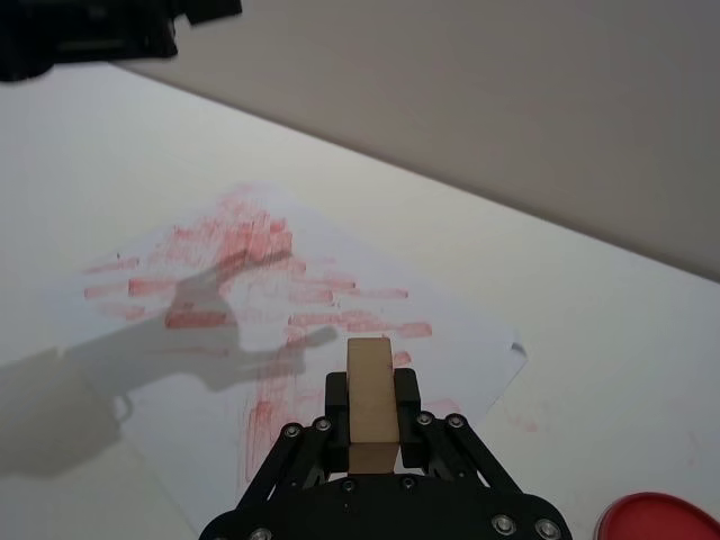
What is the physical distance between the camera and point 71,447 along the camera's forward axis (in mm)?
239

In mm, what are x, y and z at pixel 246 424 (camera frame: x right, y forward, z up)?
(-65, 247, -87)

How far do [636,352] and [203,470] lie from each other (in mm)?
271

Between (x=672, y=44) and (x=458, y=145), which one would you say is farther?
(x=458, y=145)

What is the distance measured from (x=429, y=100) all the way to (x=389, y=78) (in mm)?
43

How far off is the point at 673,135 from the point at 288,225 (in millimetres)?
288

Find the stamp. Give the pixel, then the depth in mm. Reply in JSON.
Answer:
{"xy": [370, 398], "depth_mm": 157}

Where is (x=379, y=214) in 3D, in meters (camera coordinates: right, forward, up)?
(0.014, 0.368, 0.046)

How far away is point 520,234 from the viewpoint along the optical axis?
36.0 cm

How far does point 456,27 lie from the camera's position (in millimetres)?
349

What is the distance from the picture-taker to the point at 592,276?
0.330m

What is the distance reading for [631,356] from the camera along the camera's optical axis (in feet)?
0.925

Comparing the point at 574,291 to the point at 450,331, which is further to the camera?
the point at 574,291

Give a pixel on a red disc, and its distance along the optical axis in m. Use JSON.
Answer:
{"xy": [658, 523], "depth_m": 0.204}

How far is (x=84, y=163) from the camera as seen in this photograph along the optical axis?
16.23 inches

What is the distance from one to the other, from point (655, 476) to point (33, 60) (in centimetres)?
33.0

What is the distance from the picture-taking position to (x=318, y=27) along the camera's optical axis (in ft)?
1.360

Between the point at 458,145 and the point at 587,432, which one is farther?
the point at 458,145

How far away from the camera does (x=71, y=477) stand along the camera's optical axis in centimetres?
22.8
